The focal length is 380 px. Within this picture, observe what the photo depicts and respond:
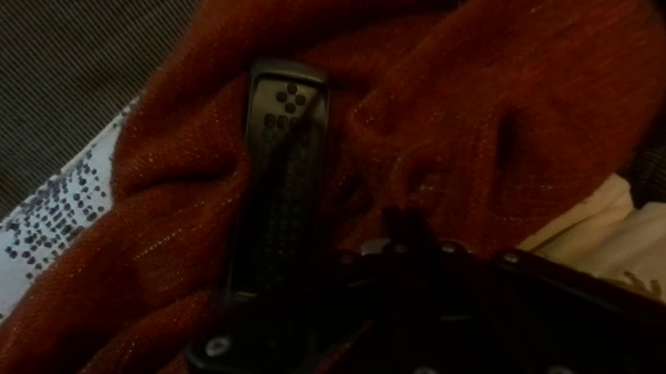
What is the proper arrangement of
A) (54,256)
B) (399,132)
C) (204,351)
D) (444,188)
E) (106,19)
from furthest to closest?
1. (106,19)
2. (54,256)
3. (399,132)
4. (444,188)
5. (204,351)

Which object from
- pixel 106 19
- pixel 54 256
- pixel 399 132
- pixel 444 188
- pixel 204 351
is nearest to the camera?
pixel 204 351

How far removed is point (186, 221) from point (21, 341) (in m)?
0.122

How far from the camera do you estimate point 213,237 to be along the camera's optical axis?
0.694 feet

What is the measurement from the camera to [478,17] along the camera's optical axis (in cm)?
23.4

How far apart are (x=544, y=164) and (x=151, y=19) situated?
0.398 m

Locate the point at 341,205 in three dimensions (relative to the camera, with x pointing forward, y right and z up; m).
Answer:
(0.242, 0.004, -0.010)

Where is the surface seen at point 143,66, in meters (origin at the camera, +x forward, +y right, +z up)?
(0.409, -0.206, 0.133)

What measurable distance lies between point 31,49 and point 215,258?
0.346 metres

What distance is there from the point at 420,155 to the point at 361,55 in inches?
3.10

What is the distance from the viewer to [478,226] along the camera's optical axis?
0.186 meters

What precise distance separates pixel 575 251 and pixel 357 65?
6.85 inches

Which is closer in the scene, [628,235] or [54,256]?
[628,235]

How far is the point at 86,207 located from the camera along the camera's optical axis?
27.1 cm

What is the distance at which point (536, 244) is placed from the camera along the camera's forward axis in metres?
0.249

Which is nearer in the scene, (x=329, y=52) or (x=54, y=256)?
(x=329, y=52)

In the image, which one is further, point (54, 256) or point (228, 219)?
point (54, 256)

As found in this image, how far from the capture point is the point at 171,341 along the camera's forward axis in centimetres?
22.7

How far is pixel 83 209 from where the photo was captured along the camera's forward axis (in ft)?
0.890

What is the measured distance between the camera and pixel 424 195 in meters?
0.200

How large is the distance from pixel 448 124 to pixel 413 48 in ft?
0.195

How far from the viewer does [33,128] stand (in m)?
0.407

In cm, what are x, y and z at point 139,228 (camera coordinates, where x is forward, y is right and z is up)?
(21.1, -10.8, -2.2)
